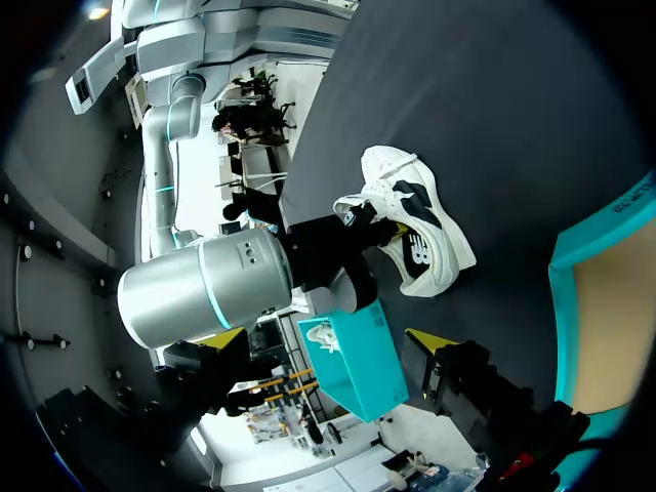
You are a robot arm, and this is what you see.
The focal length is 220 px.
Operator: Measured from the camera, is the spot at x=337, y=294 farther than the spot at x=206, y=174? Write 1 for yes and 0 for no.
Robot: 0
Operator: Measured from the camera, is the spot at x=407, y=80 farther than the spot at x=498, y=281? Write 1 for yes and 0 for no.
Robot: 1
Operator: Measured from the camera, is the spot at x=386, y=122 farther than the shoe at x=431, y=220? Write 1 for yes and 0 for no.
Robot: 1
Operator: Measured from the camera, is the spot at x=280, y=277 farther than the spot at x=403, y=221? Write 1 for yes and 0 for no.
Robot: 0
